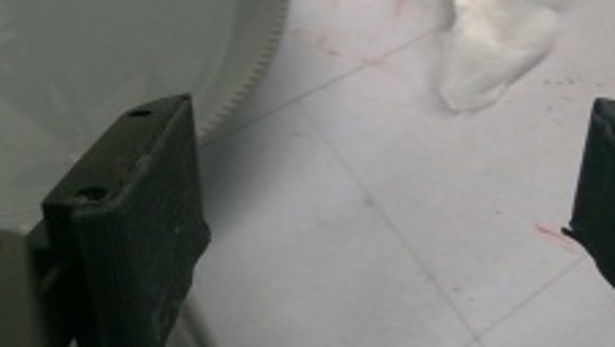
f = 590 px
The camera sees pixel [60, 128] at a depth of 182 mm.
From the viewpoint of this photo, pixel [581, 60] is 201 mm away.
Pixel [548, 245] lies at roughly 167 mm from the camera.
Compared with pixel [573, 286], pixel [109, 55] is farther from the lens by 35 mm.
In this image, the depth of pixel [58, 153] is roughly 178 mm.
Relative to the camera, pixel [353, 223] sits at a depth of 169 mm.
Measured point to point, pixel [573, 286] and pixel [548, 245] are 13 mm apart.
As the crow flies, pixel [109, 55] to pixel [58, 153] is 38 mm.
